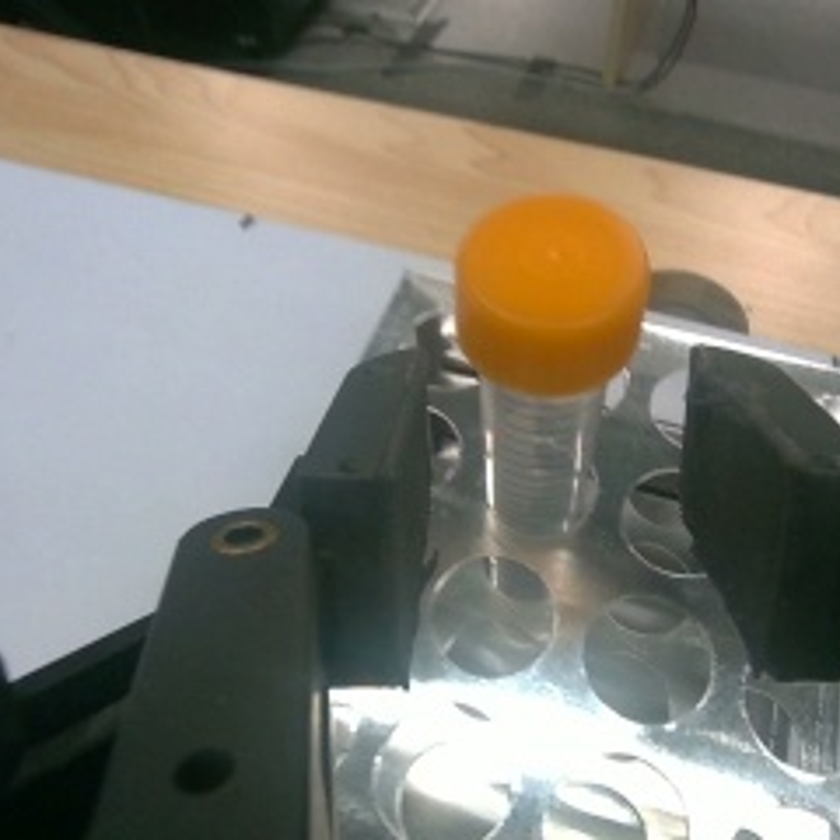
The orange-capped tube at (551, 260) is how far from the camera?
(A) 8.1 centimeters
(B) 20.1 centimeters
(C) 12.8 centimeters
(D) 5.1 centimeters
A
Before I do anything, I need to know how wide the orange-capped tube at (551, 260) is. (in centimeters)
1.7 centimeters
